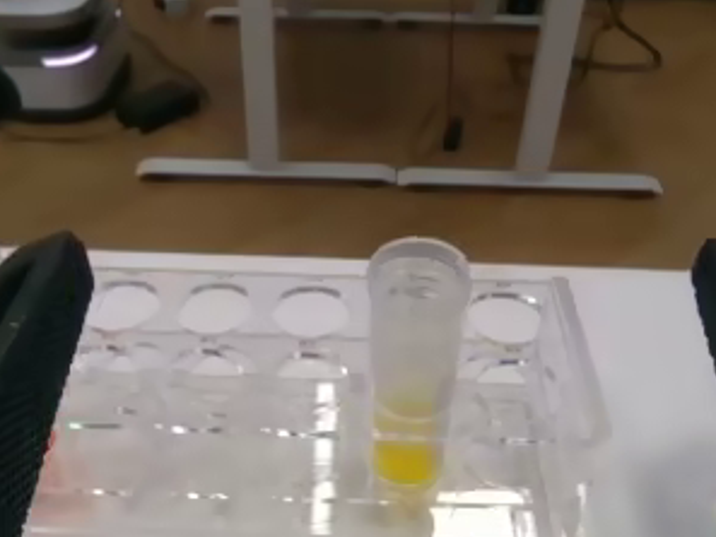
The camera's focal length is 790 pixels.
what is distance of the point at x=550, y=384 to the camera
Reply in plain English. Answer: The depth of the point at x=550, y=384 is 273 millimeters.
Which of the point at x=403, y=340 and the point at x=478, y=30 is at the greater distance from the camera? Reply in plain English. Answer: Between the point at x=403, y=340 and the point at x=478, y=30, the more distant from the lens is the point at x=478, y=30.
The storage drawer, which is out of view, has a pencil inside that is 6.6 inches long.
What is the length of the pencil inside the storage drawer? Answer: The pencil is 6.6 inches long.
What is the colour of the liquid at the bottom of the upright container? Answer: The liquid is yellow.
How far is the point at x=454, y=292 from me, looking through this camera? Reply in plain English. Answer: The scene depth at the point at x=454, y=292 is 226 millimeters.
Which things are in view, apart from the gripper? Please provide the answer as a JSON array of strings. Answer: ["tube containing liquid", "transparent rack with round holes", "white tabletop", "metal legs with horizontal feet", "cables", "grey and black device", "floor"]
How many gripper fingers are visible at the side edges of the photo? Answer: Two gripper fingers are visible.
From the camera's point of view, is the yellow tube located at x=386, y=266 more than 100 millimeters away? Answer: yes
